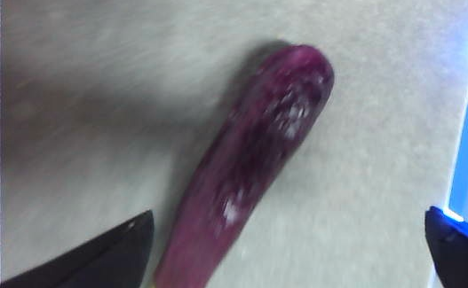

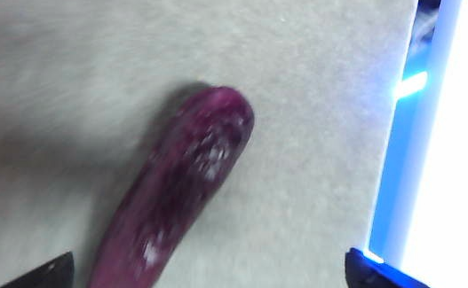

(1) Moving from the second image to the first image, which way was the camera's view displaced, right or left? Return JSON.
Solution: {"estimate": "left"}
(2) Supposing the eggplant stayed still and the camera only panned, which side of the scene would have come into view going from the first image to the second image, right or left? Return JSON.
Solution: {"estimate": "right"}
